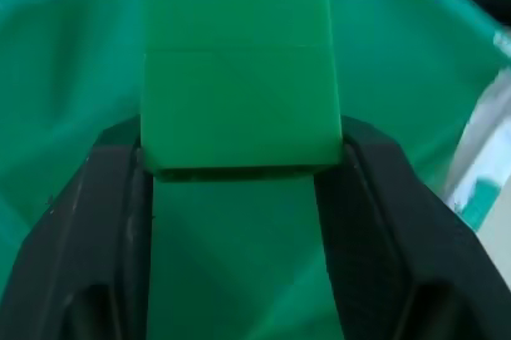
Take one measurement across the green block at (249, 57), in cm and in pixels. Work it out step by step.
Real size ≈ 3.1 cm
Edge pixels: (145, 67), (332, 50)
Size in pixels = √((332 − 145)² + (67 − 50)²) = 188 px
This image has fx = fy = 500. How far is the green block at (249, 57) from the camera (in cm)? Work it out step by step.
Distance = focal length × real size / size in pixels = 500 × 3.1 / 188 = 8.2 cm
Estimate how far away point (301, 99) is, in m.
0.079
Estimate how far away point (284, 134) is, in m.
0.078
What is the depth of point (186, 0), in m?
0.085
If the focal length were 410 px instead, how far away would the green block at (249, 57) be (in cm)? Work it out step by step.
Distance = focal length × real size / size in pixels = 410 × 3.1 / 188 = 6.8 cm
